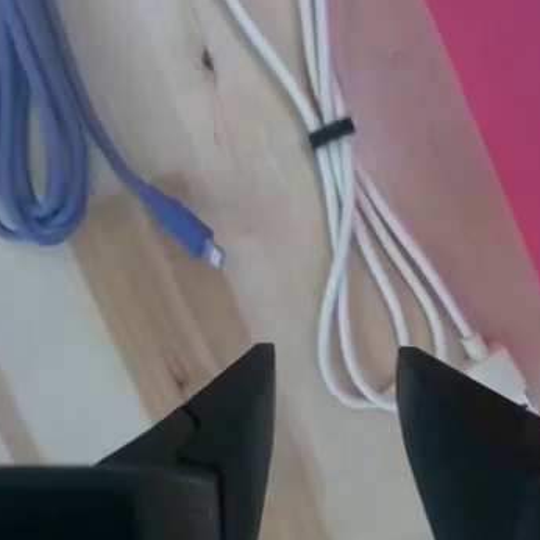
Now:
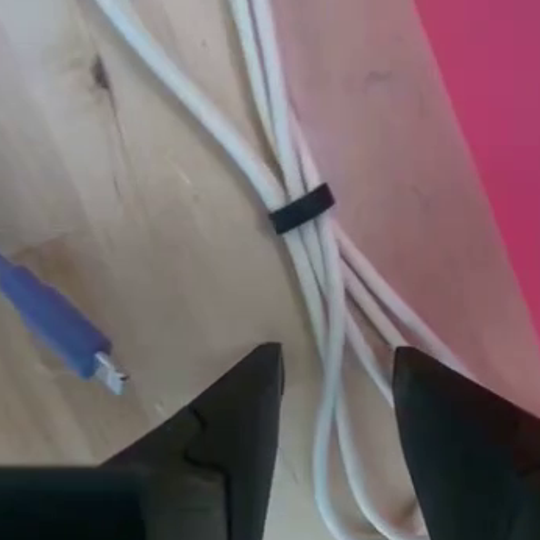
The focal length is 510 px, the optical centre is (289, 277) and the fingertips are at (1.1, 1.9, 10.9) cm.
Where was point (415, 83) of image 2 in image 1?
[427, 58]
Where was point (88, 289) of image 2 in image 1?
[197, 201]
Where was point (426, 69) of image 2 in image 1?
[436, 47]
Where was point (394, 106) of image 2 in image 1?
[411, 75]
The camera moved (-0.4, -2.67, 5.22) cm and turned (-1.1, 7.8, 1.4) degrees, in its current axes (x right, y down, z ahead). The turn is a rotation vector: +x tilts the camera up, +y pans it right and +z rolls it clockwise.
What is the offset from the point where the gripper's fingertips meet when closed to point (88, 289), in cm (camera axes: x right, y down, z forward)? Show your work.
Same point in image 1: (197, 201)
Lens distortion: small
Corrected for the turn = (197, 201) rotated by (1.1, -7.8, -1.4) degrees = (121, 191)
Disparity in y = 191 - 289 = -98 px
Pixels from centre = 191 - 277 = -86 px
Depth = (focal length * move down - pixels from centre * move ahead) / disparity = (510 * (-2.67) - (-86) * 5.22) / (-98) = (-1361.7 - (-448.92)) / (-98) = -912.78 / (-98) = 9.3 cm
Right of the camera = (x - centre x) * depth / focal length = (88 - 289) * 9.3 / 510 = -3.7 cm
Down from the camera = (y - centre y) * depth / focal length = (289 - 277) * 9.3 / 510 = 0.2 cm
Offset = (right, down, depth) - fingertips = (-3.7, 0.2, 9.3) - (1.1, 1.9, 10.9) = (-4.8, -1.7, -1.6) cm
Between the fingers? no
